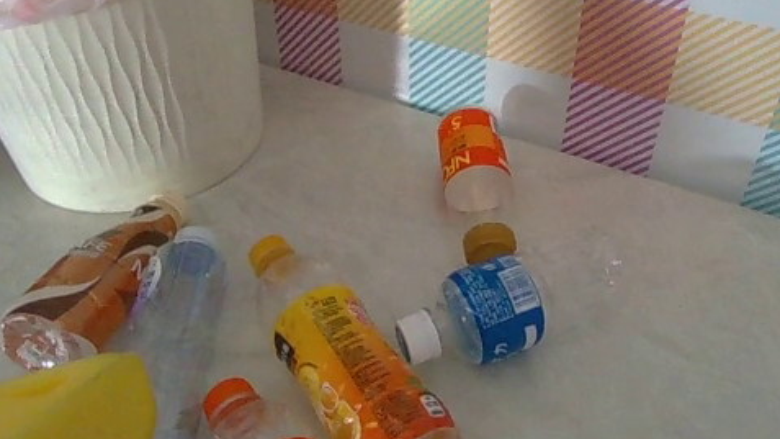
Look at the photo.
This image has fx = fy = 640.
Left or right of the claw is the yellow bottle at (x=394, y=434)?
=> left
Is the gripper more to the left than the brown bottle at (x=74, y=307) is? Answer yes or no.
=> No
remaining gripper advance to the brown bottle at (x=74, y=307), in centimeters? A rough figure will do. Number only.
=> 24
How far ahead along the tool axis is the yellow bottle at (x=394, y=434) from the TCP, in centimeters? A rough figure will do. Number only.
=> 16
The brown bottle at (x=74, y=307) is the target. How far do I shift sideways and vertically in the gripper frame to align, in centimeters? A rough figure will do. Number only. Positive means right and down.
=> -24, 19
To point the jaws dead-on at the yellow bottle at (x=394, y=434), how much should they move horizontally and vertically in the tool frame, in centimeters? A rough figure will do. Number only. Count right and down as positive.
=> -4, 21
